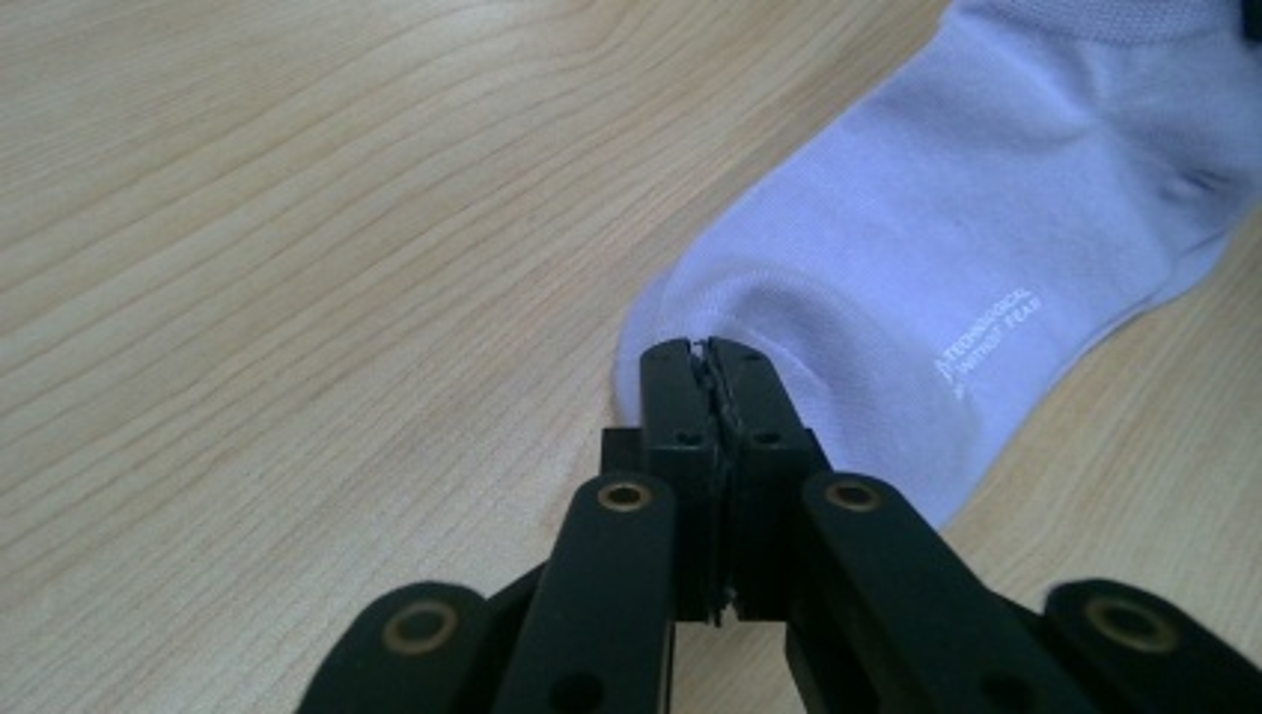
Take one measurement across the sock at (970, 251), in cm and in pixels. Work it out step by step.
True size ≈ 8.4 cm
Edge pixels: (843, 116), (1072, 359)
Size in the image = √((1072 - 843)² + (359 - 116)²) = 334 px
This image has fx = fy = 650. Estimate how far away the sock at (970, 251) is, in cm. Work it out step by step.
Distance = focal length × true size / size in the image = 650 × 8.4 / 334 = 16.3 cm
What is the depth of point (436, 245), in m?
0.157
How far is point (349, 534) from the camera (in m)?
0.129
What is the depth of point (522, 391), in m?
0.145
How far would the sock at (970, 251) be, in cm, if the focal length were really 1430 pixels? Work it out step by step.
Distance = focal length × true size / size in the image = 1430 × 8.4 / 334 = 36.0 cm
